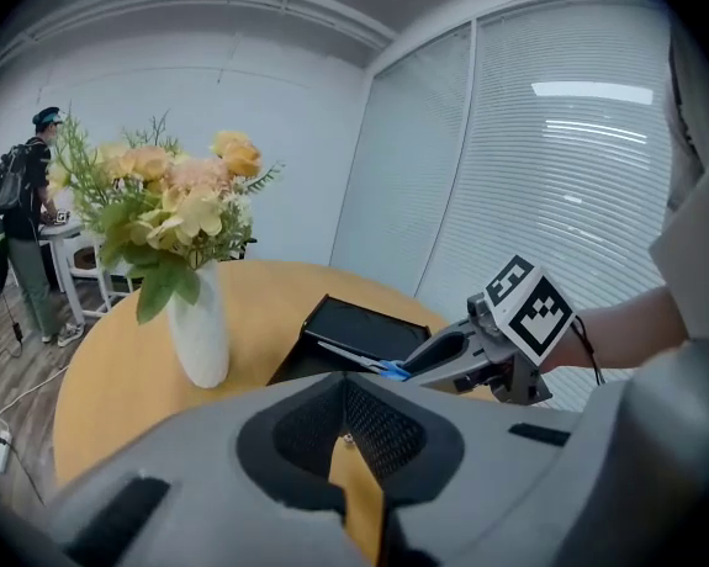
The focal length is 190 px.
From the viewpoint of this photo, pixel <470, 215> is 68.8cm away.
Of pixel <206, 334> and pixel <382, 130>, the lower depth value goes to pixel <206, 334>.
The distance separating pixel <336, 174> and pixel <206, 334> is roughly 182.7cm.
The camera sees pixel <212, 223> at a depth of 11.7cm.
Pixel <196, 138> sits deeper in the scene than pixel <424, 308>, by 32.5cm.
